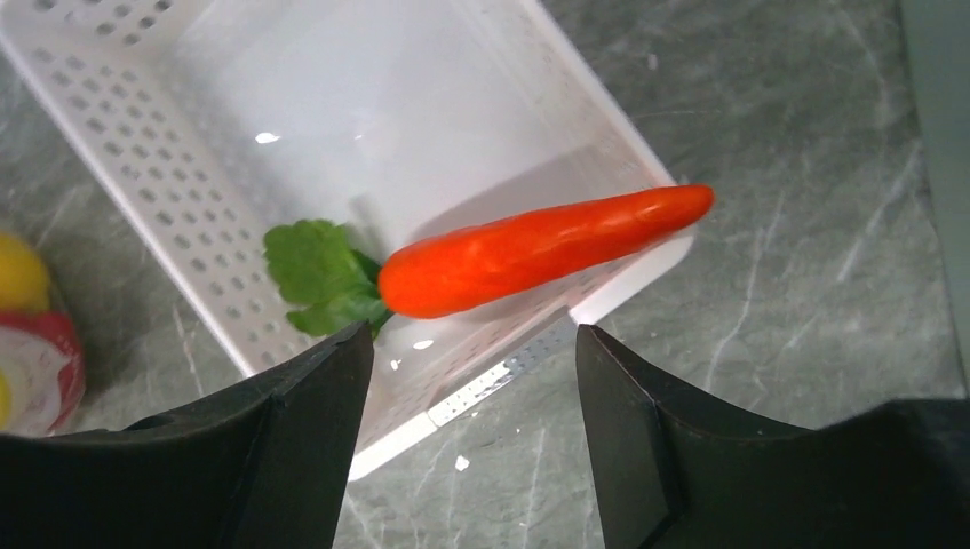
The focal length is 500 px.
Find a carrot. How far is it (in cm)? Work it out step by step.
Position in the image: (486, 262)
Edge pixels: (537, 210), (556, 279)
Apparent size = sqrt((556 - 537)^2 + (279 - 210)^2) = 72 px
Actual size: about 3.2 cm
Distance from the camera = focal length * actual size / apparent size = 500 * 3.2 / 72 = 22.2 cm
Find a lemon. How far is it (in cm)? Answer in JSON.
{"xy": [25, 277], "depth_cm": 31.4}
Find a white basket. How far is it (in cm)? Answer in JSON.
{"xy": [412, 119], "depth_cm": 29.2}
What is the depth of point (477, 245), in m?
0.230
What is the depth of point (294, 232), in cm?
31.1
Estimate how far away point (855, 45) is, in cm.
25.2
